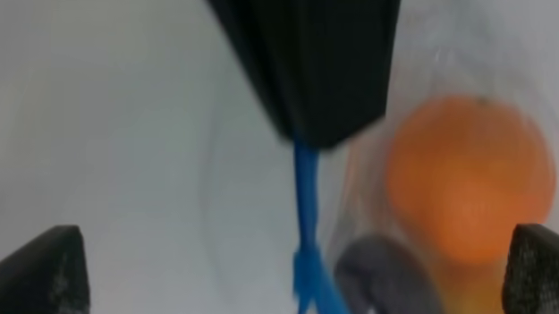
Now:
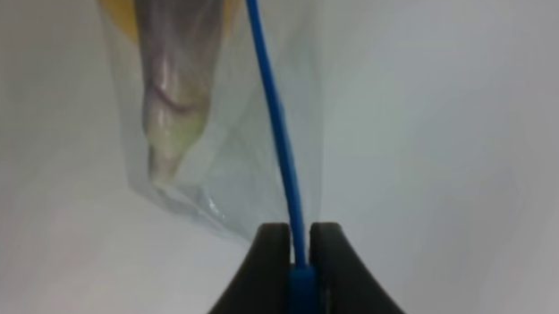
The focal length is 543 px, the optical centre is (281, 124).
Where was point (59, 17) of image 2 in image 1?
[151, 171]
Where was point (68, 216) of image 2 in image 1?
out of view
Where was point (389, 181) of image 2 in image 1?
out of view
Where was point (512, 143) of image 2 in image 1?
out of view
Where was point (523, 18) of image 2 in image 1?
out of view
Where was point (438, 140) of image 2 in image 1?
out of view
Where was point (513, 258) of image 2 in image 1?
out of view
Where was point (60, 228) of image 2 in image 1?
out of view
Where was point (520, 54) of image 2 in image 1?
out of view
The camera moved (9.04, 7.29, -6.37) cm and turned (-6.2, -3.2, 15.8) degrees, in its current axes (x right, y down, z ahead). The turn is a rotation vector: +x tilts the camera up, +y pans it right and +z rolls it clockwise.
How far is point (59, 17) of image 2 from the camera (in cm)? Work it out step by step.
In image 1: (151, 171)
Lens distortion: small
Without the rotation = (151, 171) rotated by (6.2, 3.2, -15.8) degrees = (192, 142)
Parallax in x = 192 - 59 = 133 px
Pixels from centre = 192 - 281 = -89 px
Depth = (focal length * move right - pixels from centre * move ahead) / parallax = (543 * 9.04 - (-89) * (-6.37)) / 133 = (4908.72 - 566.93) / 133 = 4341.79 / 133 = 32.6 cm
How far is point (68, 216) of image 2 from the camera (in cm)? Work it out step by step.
In image 1: out of view, so can't triangulate
Depth by eye ≈ 33.8 cm
